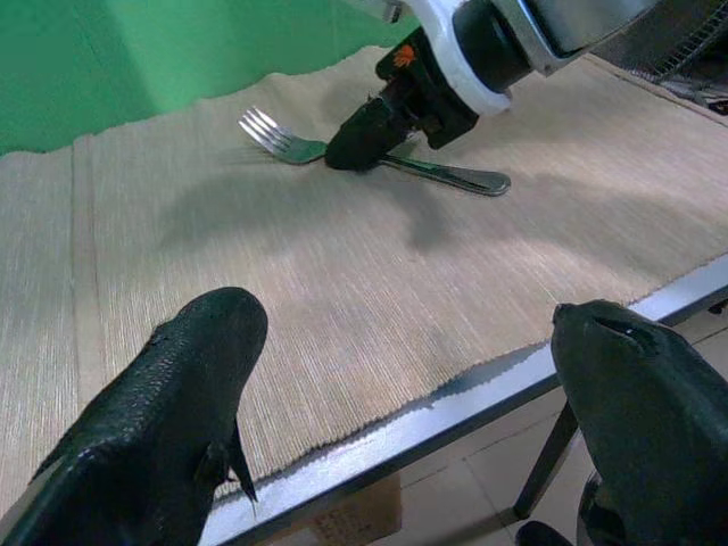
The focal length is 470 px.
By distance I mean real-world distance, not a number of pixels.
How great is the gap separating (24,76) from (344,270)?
0.926ft

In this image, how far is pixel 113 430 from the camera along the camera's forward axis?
0.185ft

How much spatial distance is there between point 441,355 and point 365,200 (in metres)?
0.117

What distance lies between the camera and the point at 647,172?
0.283 m

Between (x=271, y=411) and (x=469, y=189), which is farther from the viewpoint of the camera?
(x=469, y=189)

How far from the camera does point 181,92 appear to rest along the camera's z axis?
1.248 ft

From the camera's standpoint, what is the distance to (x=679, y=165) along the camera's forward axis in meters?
0.284

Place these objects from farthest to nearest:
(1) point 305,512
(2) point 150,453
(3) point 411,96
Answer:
1. (3) point 411,96
2. (1) point 305,512
3. (2) point 150,453

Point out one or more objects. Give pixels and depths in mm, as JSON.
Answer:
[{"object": "handle", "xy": [448, 174], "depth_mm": 292}]

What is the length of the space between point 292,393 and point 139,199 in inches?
7.44

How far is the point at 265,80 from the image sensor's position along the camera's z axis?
1.303 ft

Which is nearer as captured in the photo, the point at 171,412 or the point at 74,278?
the point at 171,412

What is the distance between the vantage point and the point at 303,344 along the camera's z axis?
22.6 cm

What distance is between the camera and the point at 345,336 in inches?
8.94

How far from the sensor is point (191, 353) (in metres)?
0.071

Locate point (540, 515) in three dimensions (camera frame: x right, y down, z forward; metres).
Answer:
(0.295, 0.413, 0.784)

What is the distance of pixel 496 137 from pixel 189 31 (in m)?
0.245

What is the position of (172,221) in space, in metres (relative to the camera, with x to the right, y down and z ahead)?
(-0.124, -0.033, 0.295)
